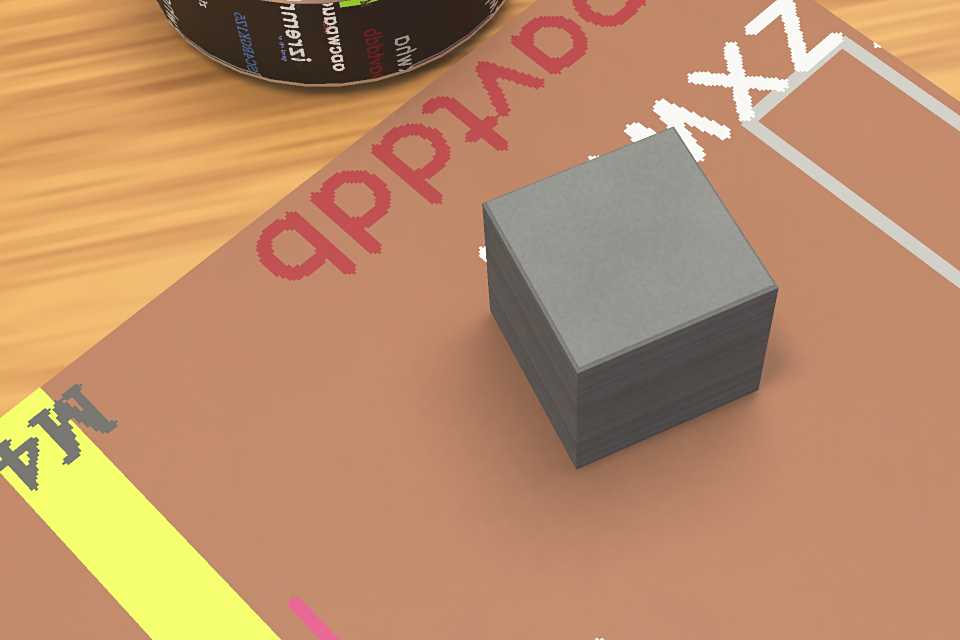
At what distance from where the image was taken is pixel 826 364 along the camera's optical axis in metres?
0.33

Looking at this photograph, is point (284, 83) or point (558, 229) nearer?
point (558, 229)

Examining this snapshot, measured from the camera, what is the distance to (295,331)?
338mm

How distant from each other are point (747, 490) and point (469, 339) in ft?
0.20

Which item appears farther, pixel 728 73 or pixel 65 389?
pixel 728 73

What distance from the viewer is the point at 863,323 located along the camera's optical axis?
0.33 metres

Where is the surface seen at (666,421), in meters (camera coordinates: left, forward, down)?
(-0.034, 0.319, 0.019)

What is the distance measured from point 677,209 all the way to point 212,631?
0.11 meters

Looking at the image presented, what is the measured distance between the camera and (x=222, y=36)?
1.172 feet

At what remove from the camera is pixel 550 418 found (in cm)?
32.3

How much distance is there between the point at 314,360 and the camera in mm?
334

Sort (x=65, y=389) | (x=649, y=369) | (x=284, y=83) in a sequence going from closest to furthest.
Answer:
(x=649, y=369), (x=65, y=389), (x=284, y=83)

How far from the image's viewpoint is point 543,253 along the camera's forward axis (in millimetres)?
299

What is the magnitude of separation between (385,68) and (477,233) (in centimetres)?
4.2

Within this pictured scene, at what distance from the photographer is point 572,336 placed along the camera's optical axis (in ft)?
0.95

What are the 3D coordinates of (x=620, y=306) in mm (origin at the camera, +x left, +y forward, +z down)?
(-24, 293, -2)

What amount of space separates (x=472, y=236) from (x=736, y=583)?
8.8cm
